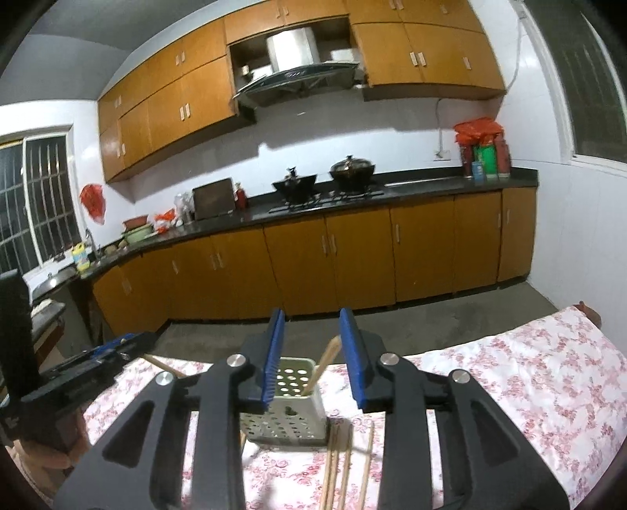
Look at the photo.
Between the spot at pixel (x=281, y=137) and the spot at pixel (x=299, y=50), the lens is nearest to the spot at pixel (x=299, y=50).
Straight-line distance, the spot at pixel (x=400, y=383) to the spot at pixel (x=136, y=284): 7 ft.
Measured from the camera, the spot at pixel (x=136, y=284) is 5 ft away.
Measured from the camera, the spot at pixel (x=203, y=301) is 6 ft away.
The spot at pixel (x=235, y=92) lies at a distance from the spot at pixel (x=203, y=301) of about 5 ft.
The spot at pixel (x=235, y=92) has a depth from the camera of 4 ft.
